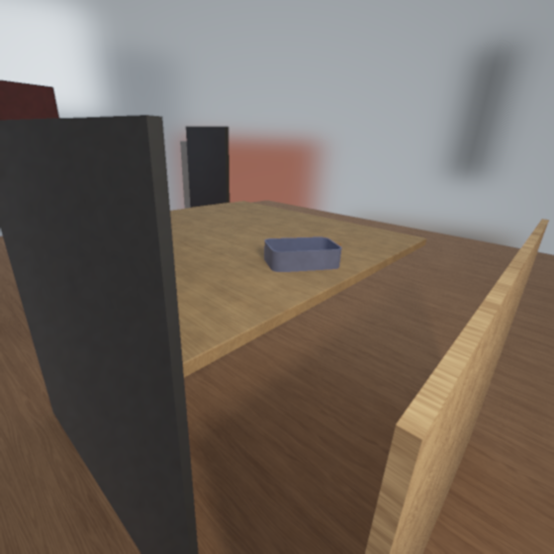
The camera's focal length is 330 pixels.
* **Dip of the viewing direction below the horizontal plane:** 22 deg
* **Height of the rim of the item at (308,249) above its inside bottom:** 5.6 cm
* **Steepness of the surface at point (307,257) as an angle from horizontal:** 90 deg
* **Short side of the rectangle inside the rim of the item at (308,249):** 12.9 cm
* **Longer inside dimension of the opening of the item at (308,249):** 20.5 cm
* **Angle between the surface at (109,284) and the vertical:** 0 deg
